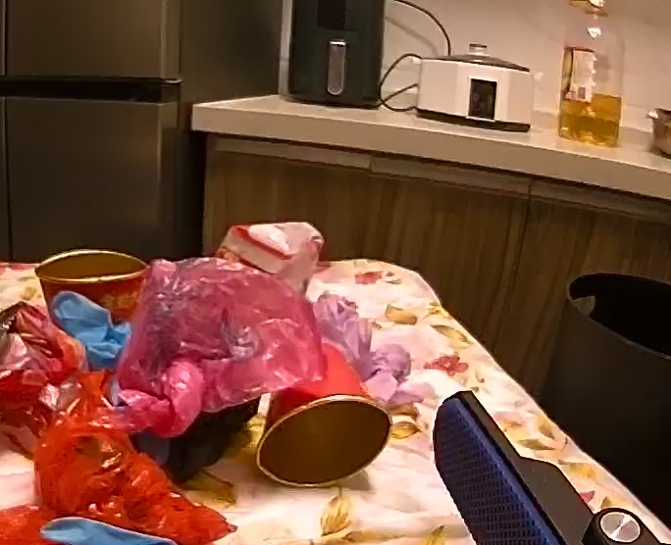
Tell me which of point (183, 147) and point (65, 350) sits nearer to the lens. Return JSON.
Answer: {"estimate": "point (65, 350)"}
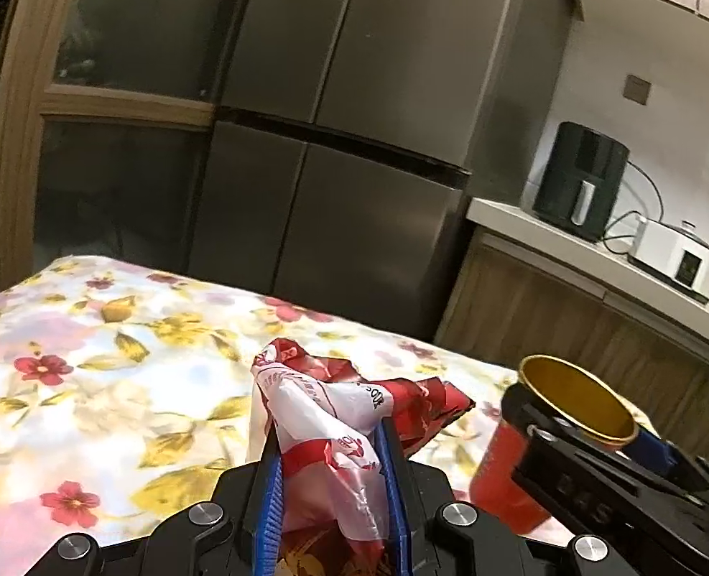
Tell me which of point (392, 403) and point (146, 417) sits nearer to the lens. Return JSON.
Answer: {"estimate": "point (392, 403)"}
